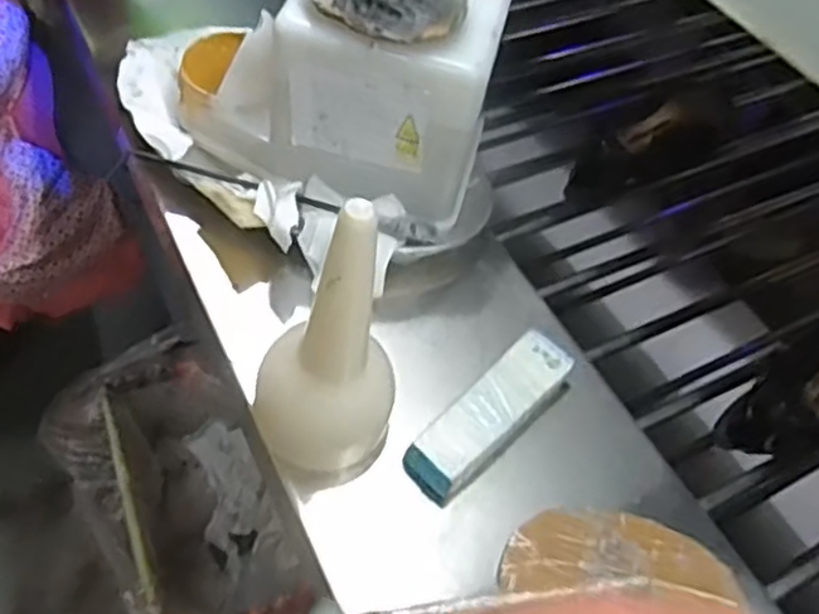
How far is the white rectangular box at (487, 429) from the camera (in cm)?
53.6
